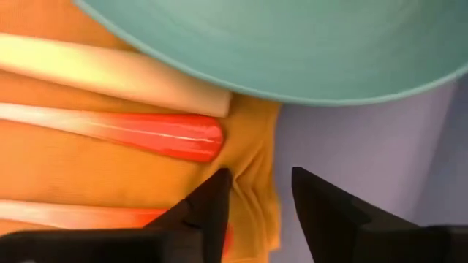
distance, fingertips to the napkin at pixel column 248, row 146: 0.6 in
